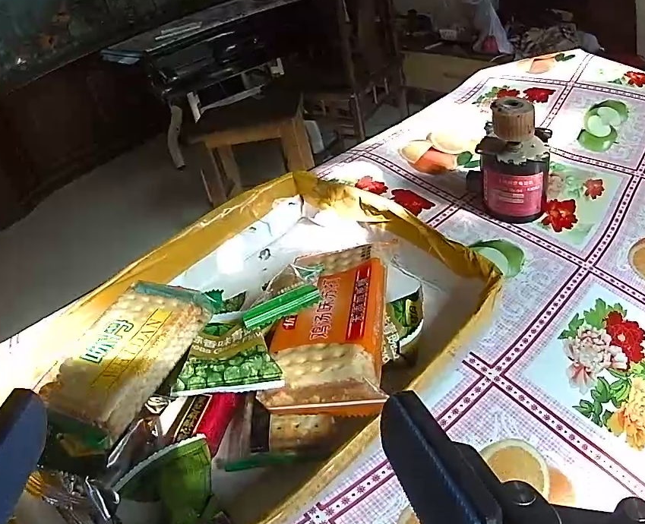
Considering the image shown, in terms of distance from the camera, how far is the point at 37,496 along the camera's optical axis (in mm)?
207

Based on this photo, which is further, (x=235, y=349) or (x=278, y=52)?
(x=278, y=52)

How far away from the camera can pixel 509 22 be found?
206.9 cm

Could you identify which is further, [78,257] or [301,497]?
[78,257]

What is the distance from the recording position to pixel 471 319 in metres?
0.239

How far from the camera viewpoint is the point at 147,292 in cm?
24.4

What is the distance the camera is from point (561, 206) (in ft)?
1.176

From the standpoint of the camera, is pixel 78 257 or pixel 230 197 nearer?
pixel 230 197

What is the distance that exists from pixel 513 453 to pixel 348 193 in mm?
209

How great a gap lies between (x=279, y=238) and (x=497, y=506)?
314 millimetres

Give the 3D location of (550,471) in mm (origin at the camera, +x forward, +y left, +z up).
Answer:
(200, -121, -102)

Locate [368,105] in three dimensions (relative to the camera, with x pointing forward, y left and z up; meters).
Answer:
(1.607, -0.183, 0.554)

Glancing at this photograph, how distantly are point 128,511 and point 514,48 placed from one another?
7.625 feet

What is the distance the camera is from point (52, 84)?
7.680 feet

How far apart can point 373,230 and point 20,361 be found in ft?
0.862

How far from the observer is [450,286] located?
0.977 ft

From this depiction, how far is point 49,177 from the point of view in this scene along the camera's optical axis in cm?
251.1

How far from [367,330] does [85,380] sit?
0.447ft

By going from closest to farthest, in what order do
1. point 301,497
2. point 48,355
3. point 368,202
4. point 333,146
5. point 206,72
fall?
point 301,497
point 48,355
point 368,202
point 206,72
point 333,146

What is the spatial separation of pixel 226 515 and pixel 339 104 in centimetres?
153.6

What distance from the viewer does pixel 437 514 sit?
0.085m

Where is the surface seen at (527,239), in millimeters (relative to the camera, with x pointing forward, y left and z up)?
(338, -161, 17)

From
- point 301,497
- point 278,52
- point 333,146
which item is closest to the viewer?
point 301,497
